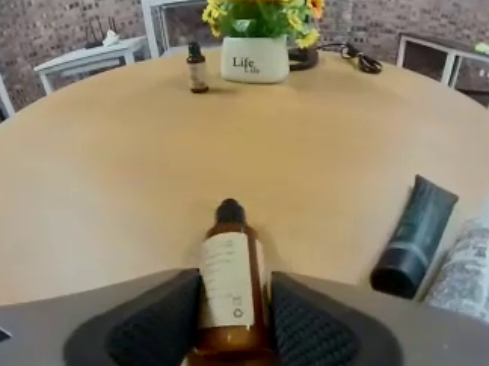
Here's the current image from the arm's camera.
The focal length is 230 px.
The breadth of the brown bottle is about 0.028 metres.
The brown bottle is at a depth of 0.084 metres.
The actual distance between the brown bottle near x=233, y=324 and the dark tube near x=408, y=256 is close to 0.087 metres.
